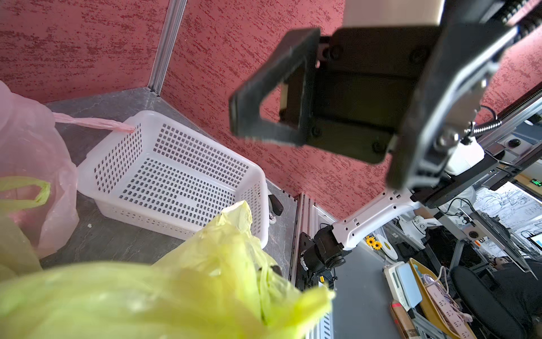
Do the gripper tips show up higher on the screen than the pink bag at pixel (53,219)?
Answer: no
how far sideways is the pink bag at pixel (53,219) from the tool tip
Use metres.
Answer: 0.275m to the left
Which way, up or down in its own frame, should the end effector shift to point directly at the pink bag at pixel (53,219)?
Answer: down
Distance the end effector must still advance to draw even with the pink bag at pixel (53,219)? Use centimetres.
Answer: 12.7cm
